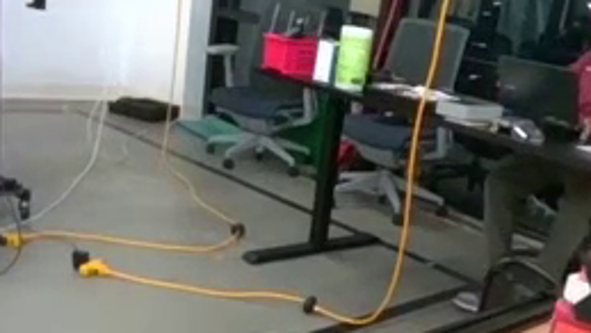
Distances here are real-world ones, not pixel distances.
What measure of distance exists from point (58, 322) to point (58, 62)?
2560mm

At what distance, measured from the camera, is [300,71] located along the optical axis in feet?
8.729

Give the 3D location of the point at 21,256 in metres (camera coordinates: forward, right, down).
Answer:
(2.669, -0.930, 0.319)

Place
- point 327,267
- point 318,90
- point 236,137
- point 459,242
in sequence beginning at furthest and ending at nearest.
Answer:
1. point 236,137
2. point 459,242
3. point 327,267
4. point 318,90

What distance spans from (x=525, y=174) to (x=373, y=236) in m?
1.053

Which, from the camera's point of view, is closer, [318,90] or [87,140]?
[318,90]

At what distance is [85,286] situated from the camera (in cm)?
250.4

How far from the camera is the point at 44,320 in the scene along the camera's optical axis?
2.232 meters

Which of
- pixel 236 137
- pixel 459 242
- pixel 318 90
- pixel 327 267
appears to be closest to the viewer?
pixel 318 90

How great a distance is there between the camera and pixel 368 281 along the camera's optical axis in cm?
284.7

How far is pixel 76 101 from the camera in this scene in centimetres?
459.3

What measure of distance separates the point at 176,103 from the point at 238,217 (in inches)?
61.25

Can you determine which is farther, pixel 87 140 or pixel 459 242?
pixel 87 140

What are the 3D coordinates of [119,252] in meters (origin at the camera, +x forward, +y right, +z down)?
(2.834, -0.640, 0.324)

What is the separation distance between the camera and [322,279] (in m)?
2.819

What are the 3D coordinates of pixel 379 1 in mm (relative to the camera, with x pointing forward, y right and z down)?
(4116, 475, -895)

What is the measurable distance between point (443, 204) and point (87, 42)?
7.529 feet

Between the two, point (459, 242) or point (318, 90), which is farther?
point (459, 242)

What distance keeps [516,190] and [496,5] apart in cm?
156.6

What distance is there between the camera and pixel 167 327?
89.59 inches

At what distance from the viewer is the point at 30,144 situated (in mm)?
4106

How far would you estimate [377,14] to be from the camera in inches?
158.51

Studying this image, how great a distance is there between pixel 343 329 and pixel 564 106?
3.369 feet
